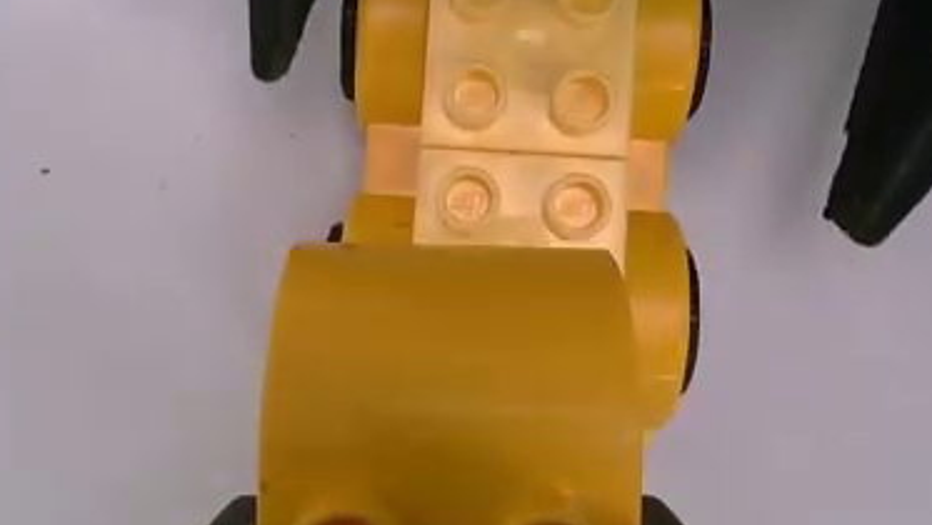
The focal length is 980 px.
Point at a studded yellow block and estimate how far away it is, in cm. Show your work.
Location: (451, 433)
Edge pixels: (258, 515), (638, 523)
Apparent span = √((638 - 258)² + (523 - 515)²) = 380 px
Real span ≈ 3.2 cm
Distance from the camera = focal length × real span / apparent span = 980 × 3.2 / 380 = 8.3 cm
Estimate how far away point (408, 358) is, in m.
0.085
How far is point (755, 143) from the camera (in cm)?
18.7
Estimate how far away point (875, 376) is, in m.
0.183
